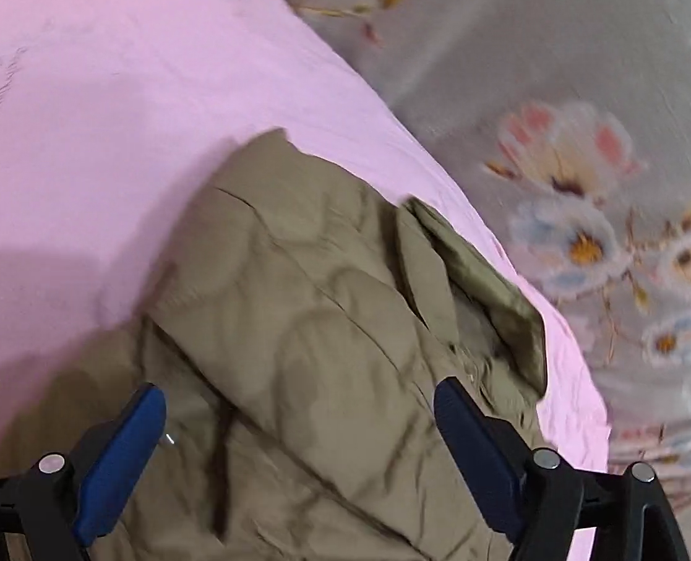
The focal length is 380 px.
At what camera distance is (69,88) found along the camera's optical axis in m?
0.160

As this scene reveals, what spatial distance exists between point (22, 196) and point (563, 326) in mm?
769

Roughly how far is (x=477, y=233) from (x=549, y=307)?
25.5cm

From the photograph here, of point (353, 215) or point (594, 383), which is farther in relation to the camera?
point (594, 383)

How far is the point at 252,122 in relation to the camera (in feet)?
0.914

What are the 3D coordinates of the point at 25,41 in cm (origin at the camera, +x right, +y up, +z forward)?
(-19.5, 15.4, 13.9)

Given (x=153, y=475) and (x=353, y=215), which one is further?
(x=353, y=215)

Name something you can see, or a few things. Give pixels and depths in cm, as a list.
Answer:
- bedspread (576, 61): 33.6 cm

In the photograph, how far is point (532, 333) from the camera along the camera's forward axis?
37.6 cm

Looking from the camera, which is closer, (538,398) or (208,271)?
(208,271)

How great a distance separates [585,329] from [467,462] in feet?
2.285

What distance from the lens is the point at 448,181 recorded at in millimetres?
485

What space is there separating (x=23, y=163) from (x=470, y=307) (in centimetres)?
38.6

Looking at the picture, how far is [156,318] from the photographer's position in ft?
0.491

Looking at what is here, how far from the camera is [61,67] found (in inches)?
6.22

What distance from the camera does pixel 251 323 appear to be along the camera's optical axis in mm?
177

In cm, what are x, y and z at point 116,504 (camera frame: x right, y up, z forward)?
(-5.0, -5.2, 6.4)

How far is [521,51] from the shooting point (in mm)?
358
